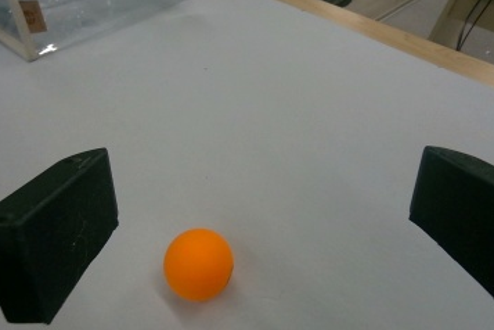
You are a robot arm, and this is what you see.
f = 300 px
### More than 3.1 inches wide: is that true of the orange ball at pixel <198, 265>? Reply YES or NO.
NO

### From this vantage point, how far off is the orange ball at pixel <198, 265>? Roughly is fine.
roughly 6 inches

